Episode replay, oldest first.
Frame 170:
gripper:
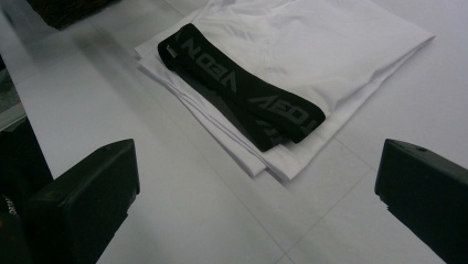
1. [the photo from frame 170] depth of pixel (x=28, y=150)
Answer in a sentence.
Seen from the camera, pixel (x=28, y=150) lies at a depth of 29.8 cm.
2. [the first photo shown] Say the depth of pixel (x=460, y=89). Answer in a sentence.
The camera is separated from pixel (x=460, y=89) by 20.8 cm.
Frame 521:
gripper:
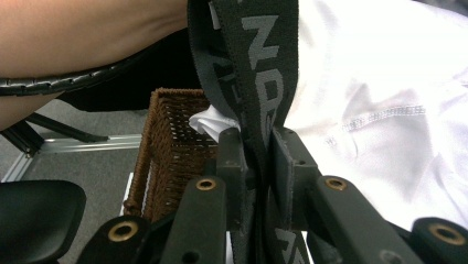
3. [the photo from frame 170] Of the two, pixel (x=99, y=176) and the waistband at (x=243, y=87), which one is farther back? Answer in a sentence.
When pixel (x=99, y=176) and the waistband at (x=243, y=87) are compared by camera distance, the farther is the waistband at (x=243, y=87).
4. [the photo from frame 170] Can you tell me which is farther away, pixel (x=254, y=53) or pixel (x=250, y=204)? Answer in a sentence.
Depth comparison of pixel (x=254, y=53) and pixel (x=250, y=204): the farther is pixel (x=254, y=53).
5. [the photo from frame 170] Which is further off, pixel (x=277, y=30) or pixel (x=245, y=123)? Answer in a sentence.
As for pixel (x=277, y=30) and pixel (x=245, y=123), the farther away is pixel (x=277, y=30).
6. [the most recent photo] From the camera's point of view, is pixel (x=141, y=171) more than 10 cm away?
yep
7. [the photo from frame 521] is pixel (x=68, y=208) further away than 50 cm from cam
nope
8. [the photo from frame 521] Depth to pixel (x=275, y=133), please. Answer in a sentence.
Pixel (x=275, y=133) appears at a camera distance of 8.9 cm.
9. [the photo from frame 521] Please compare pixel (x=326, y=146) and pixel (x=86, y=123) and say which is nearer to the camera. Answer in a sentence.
Of pixel (x=326, y=146) and pixel (x=86, y=123), the lower depth value goes to pixel (x=326, y=146).
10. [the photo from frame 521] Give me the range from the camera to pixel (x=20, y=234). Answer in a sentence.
As far as I can tell, pixel (x=20, y=234) is 24.4 cm from the camera.
